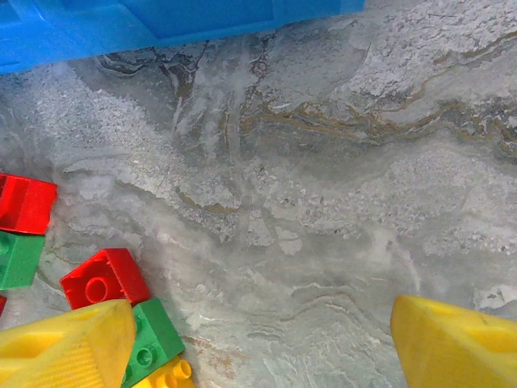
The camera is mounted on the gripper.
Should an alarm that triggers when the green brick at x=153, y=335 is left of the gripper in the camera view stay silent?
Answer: no
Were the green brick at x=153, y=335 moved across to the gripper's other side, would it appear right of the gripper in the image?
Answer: yes
